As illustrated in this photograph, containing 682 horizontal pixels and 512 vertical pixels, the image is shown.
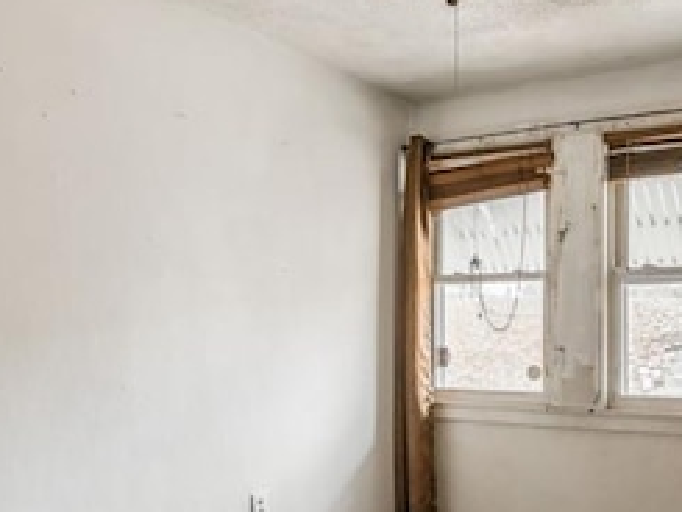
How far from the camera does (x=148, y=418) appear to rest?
3057 millimetres

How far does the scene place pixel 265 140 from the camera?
11.8 feet

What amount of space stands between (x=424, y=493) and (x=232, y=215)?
68.3 inches

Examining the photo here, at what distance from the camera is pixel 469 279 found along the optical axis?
13.8 feet

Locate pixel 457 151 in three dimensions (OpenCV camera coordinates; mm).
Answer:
(627, -537, 4212)

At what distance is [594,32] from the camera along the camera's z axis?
331cm

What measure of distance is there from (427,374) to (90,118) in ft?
6.76

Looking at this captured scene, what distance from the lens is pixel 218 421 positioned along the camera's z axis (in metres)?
3.32

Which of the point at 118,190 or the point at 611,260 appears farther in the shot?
the point at 611,260

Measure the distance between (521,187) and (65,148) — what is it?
6.92ft

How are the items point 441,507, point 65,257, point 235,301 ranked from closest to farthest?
point 65,257 → point 235,301 → point 441,507

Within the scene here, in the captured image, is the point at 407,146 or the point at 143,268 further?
the point at 407,146

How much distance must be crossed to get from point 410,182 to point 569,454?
5.26 feet

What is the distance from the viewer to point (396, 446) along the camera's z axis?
418 centimetres

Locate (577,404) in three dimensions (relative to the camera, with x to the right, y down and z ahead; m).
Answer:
(1.13, 0.71, 3.69)

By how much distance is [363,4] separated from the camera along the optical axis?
3.19m

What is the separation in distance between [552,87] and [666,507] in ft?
6.87

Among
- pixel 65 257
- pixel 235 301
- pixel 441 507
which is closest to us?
pixel 65 257

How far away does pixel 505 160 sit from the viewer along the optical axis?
404 centimetres

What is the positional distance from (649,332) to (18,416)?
2.58m

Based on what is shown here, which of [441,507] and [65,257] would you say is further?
[441,507]

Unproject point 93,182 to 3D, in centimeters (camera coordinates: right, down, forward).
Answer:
(-80, -24, 295)

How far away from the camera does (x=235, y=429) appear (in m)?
3.38
